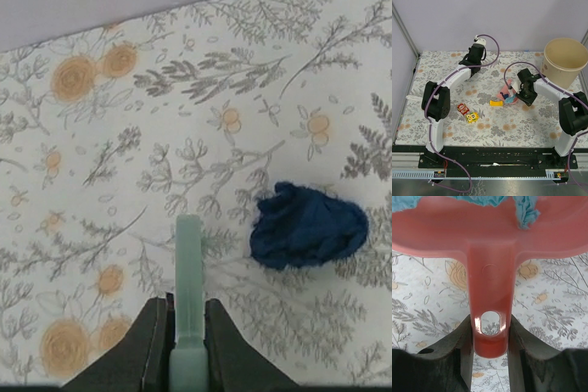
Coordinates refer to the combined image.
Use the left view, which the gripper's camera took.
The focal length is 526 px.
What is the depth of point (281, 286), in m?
0.306
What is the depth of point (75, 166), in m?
0.381
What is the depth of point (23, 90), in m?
0.417
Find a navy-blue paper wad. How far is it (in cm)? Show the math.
Position in the image: (308, 227)
Endpoints: (257, 220), (363, 243)
Apparent size = sqrt((363 - 257)^2 + (243 - 220)^2) = 108 px
Physical size: about 6.0 cm
Distance = focal length * physical size / apparent size = 526 * 6.0 / 108 = 29.2 cm
